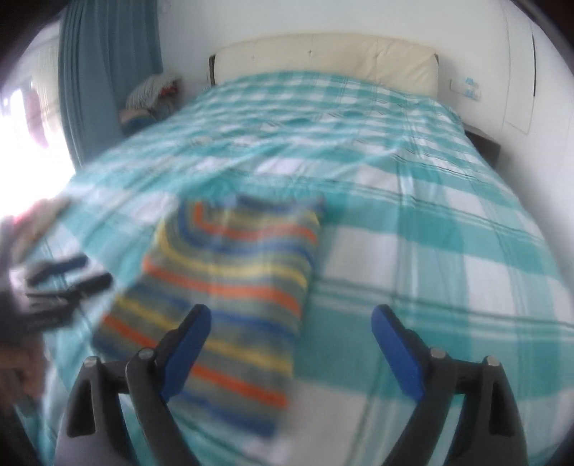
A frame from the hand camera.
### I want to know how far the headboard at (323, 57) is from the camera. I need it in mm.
966 millimetres

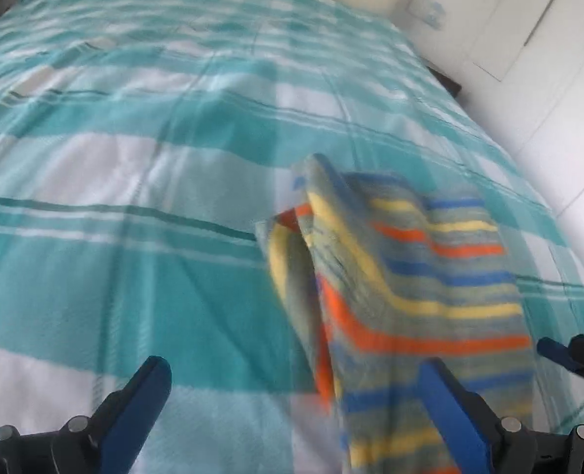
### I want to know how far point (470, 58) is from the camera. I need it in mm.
1347 millimetres

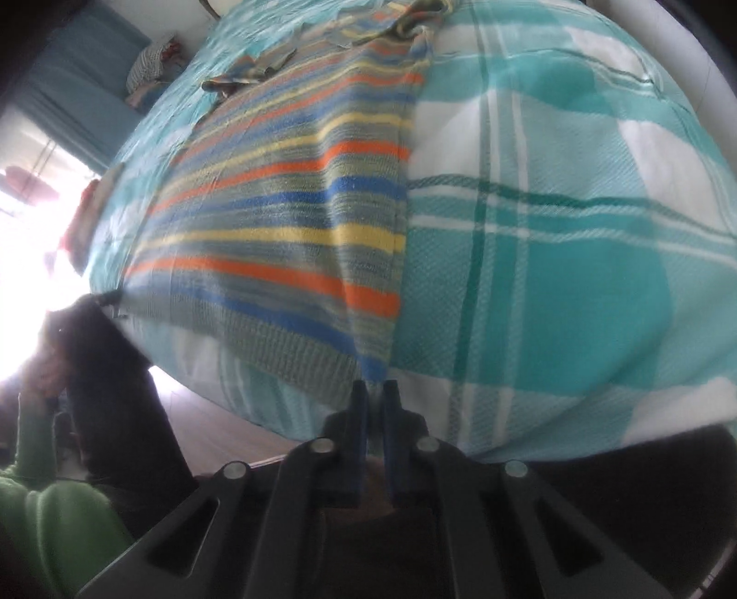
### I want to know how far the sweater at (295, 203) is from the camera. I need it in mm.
154 millimetres

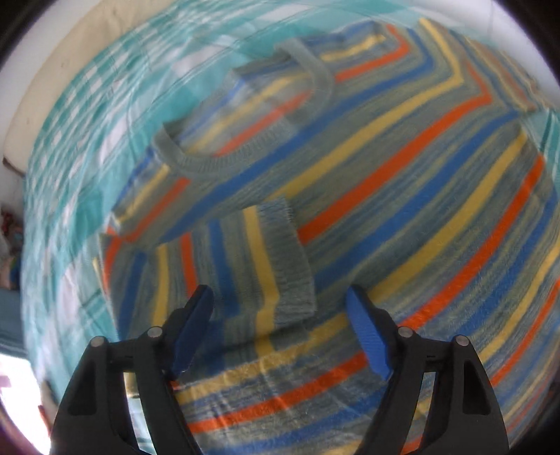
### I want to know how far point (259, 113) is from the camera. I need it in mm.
129 millimetres

